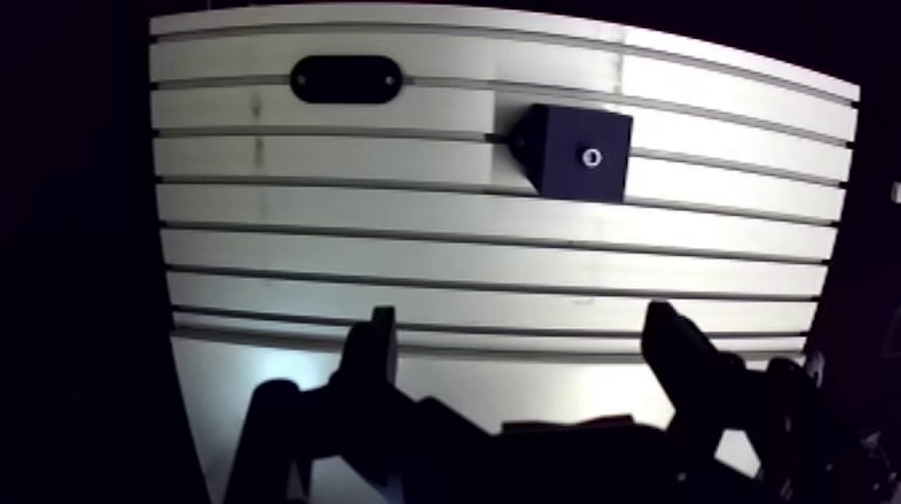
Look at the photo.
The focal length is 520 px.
the dark blue block width estimate ... 7.6 cm
closer one (the slotted table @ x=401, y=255, the black oval holder) ... The black oval holder
distance from camera to the dark blue block ... 40.4 cm
